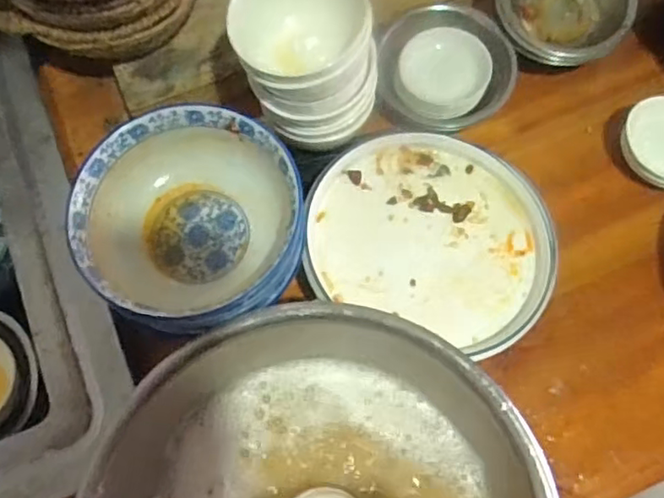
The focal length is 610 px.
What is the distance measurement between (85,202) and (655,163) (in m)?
0.567

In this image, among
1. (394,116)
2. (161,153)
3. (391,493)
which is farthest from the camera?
(394,116)

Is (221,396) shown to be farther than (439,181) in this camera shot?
No

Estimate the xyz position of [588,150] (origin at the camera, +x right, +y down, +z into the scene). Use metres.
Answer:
(0.284, -0.109, 0.678)

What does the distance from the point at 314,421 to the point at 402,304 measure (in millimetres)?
135

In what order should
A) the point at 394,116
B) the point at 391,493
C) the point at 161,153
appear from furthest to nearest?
the point at 394,116 → the point at 161,153 → the point at 391,493

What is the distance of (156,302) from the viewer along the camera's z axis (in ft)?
1.726

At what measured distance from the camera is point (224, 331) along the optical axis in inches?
19.84

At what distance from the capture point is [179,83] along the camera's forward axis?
2.169ft

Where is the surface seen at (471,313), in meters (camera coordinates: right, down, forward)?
(0.134, 0.062, 0.585)

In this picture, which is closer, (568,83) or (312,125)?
(312,125)

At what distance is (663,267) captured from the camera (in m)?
0.638

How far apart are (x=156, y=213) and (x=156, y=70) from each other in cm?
18.2

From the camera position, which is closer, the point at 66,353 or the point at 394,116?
the point at 66,353

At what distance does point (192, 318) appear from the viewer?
1.648ft

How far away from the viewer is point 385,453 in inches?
21.67

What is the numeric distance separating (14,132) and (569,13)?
0.631 metres

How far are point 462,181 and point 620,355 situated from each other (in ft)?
0.764

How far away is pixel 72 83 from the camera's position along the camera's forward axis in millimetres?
707

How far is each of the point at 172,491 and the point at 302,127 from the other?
0.360 m

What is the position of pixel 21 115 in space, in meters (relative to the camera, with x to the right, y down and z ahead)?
(-0.327, -0.141, 0.645)

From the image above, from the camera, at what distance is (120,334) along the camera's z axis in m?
0.567

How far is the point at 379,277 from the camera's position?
23.09 inches
